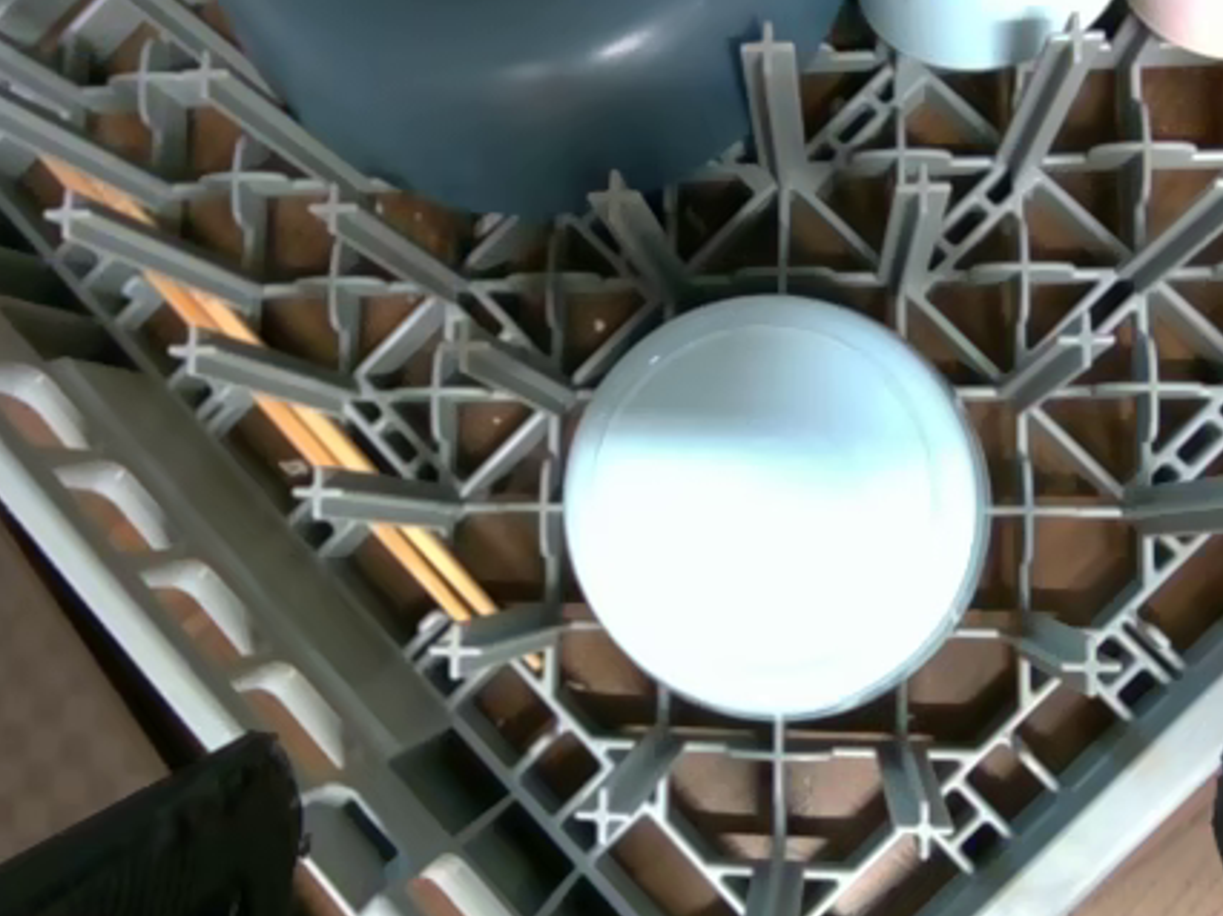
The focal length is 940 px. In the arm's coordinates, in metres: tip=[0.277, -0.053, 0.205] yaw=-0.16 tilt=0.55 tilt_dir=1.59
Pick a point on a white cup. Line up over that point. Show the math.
White cup: at (966, 15)
Spot straight below the gripper: (799, 680)
Gap right in the image ≈ 0.043 m
Gap up in the image ≈ 0.174 m
Image right, in the arm's axes = (cos(yaw), sin(yaw)) = (cos(-0.16), sin(-0.16)) = (0.987, -0.159)
Image up, in the arm's axes = (-sin(yaw), cos(yaw)) = (0.159, 0.987)
Move = gap right * image right + gap up * image up = 0.043 * (0.987, -0.159) + 0.174 * (0.159, 0.987) = (0.070, 0.165) m
New position = tip + move = (0.277, -0.053) + (0.070, 0.165) = (0.347, 0.112) m
Length of the move = sqrt(0.070^2 + 0.165^2) = 0.179 m
Lined up before the move (within 0.02 m)? 0.179 >= 0.02, so no
